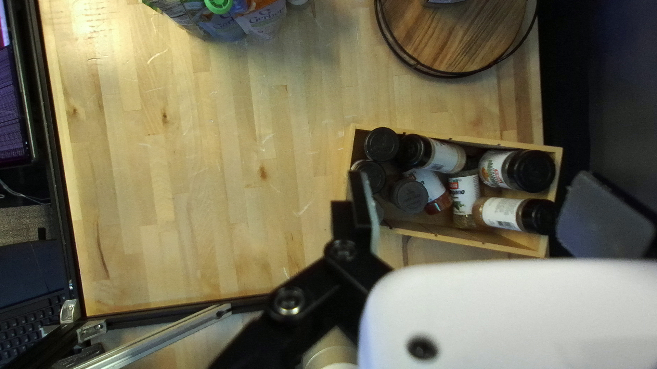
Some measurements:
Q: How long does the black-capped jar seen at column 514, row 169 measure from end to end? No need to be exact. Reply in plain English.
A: Looks like 100 millimeters.
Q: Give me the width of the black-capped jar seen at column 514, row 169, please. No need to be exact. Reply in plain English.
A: About 52 millimeters across.
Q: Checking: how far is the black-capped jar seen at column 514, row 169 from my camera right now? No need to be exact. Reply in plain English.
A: 455 millimeters, roughly.
